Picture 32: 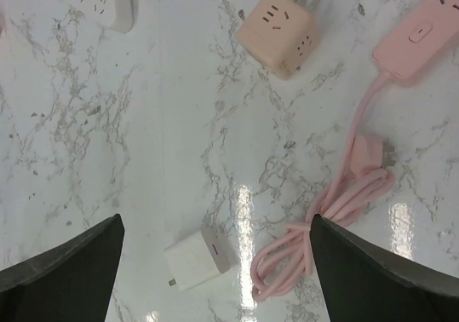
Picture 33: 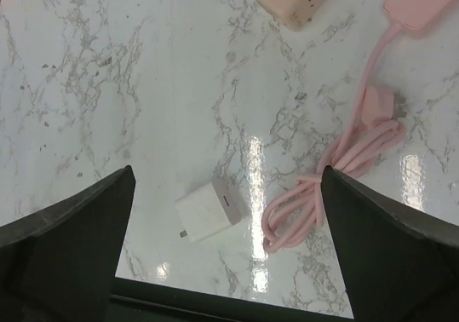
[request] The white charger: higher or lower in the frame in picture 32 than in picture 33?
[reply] lower
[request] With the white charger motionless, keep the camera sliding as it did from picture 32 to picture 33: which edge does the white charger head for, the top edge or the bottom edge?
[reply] the top edge
